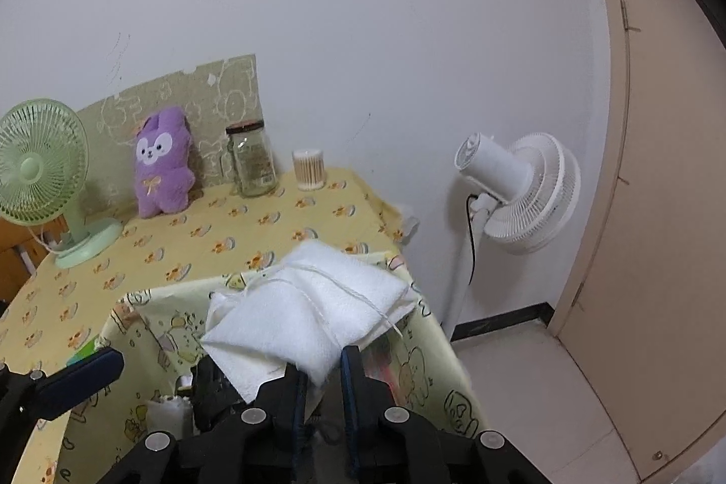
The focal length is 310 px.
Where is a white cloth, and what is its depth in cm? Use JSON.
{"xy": [298, 316], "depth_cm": 10.8}
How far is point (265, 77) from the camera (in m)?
0.532
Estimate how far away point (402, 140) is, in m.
0.645
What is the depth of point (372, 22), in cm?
47.7
